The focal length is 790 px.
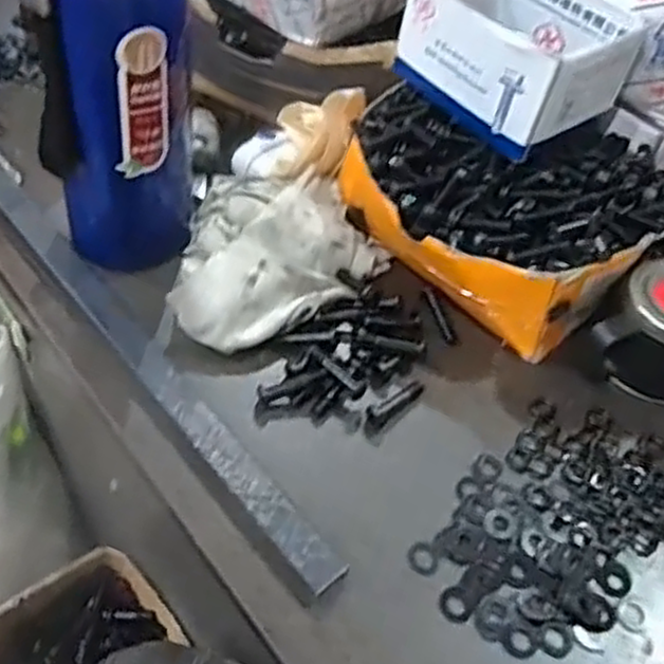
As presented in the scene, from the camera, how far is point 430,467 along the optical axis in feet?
1.396

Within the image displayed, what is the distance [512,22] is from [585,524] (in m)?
0.309

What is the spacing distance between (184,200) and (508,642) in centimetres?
29.6

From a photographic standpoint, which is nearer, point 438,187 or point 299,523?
point 299,523

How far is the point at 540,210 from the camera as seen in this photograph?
44.5 centimetres

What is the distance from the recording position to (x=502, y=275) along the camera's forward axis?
432 millimetres

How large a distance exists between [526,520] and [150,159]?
0.271 meters

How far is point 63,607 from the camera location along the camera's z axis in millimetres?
550

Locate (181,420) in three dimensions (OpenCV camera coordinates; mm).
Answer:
(-78, 44, 412)

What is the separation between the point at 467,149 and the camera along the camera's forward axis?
0.464 metres

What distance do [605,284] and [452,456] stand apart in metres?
0.130

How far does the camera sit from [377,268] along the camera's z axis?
0.505 metres

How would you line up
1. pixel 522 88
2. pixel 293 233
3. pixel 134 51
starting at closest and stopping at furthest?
pixel 134 51 < pixel 522 88 < pixel 293 233

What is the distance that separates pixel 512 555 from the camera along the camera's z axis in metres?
0.396

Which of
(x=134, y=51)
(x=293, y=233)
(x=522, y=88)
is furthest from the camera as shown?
(x=293, y=233)

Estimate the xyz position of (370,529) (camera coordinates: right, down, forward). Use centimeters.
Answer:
(1.8, 9.5, 40.1)

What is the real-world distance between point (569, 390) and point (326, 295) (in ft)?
0.487

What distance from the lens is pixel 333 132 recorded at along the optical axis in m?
0.506

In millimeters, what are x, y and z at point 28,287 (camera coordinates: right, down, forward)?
(-186, -28, 473)

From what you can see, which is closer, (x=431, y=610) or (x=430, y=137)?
(x=431, y=610)

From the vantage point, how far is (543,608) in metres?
0.382

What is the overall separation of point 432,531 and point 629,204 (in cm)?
21.6

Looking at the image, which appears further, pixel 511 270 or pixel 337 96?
pixel 337 96
